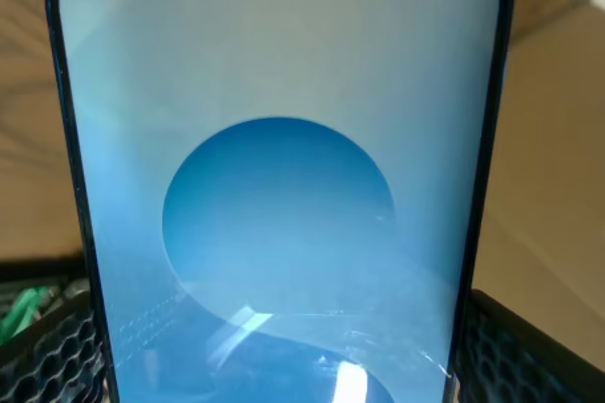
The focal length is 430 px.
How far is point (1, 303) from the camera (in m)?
0.376
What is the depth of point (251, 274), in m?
0.086
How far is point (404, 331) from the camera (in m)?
0.090
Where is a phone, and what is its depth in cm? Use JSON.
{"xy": [278, 68], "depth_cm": 7.5}
